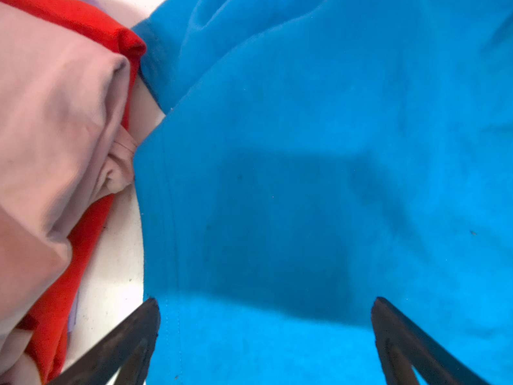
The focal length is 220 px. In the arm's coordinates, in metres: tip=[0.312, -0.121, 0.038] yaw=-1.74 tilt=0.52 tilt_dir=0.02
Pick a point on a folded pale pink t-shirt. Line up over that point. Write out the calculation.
Folded pale pink t-shirt: pixel (19, 132)
Spot straight below the gripper: (268, 288)
Error right in the picture ≈ -0.102 m
Error up in the picture ≈ 0.073 m
Picture right, in the arm's axes = (cos(yaw), sin(yaw)) = (cos(-1.74), sin(-1.74)) = (-0.168, -0.986)
Picture up, in the arm's axes = (-sin(yaw), cos(yaw)) = (0.986, -0.168)
Move = error right × picture right + error up × picture up = -0.102 × (-0.168, -0.986) + 0.073 × (0.986, -0.168) = (0.089, 0.088) m
Goal = tip + move = (0.312, -0.121) + (0.089, 0.088) = (0.401, -0.033) m
Length of the move = √(0.089² + 0.088²) = 0.125 m
Lined up already (within 0.02 m)? 0.125 ≥ 0.02, so no
